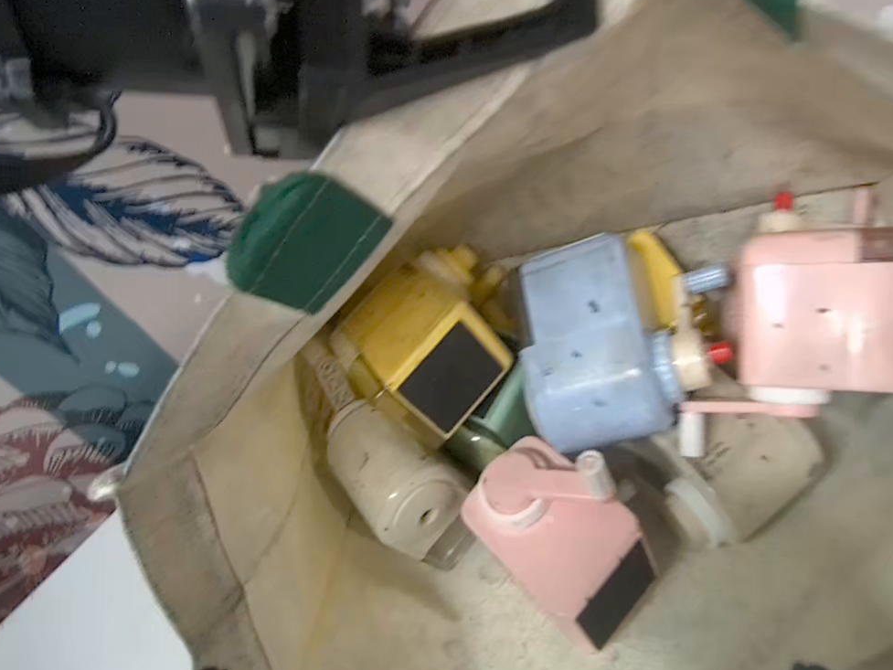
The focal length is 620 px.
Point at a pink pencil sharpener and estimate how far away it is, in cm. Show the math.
Location: (544, 511)
Edge pixels: (518, 581), (615, 493)
Apparent size = sqrt((615 - 518)^2 + (581 - 493)^2) = 131 px
True size: about 5.6 cm
Depth = focal length * true size / apparent size = 620 * 5.6 / 131 = 26.5 cm
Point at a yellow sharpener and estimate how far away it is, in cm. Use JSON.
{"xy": [416, 333], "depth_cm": 27.8}
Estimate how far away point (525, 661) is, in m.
0.31
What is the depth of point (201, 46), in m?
0.12
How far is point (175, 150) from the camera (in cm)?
47.4
